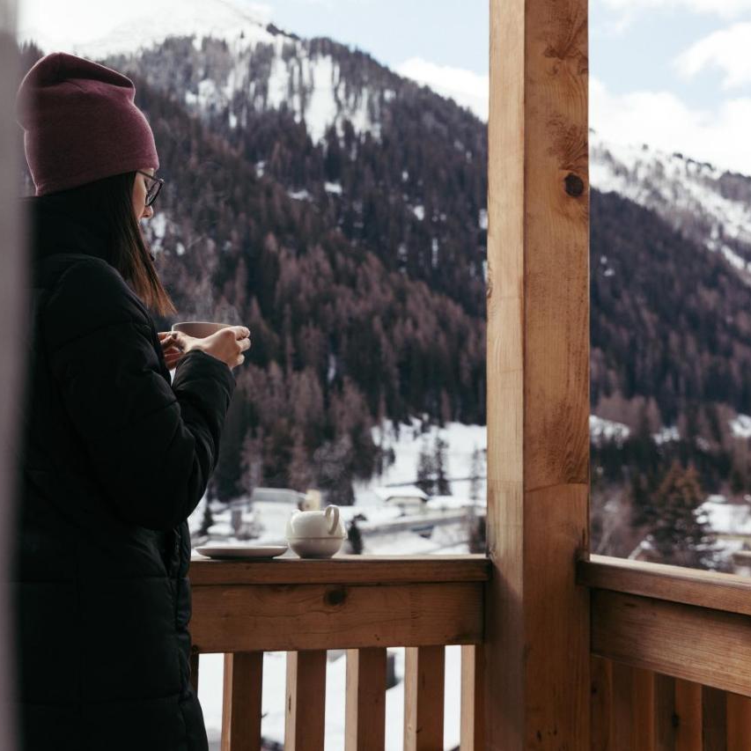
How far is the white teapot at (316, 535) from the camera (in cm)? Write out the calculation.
Endpoints: (286, 532), (345, 532)
Real size ≈ 11.9 cm
Size in the image = 345 − 286 = 59 px
Focal length ≈ 890 px
Distance = focal length × real size / size in the image = 890 × 11.9 / 59 = 179.5 cm
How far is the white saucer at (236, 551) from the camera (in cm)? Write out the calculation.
Endpoints: (196, 551), (285, 552)
Real size ≈ 17.2 cm
Size in the image = √((285 − 196)² + (552 − 551)²) = 89 px
Distance = focal length × real size / size in the image = 890 × 17.2 / 89 = 172.0 cm
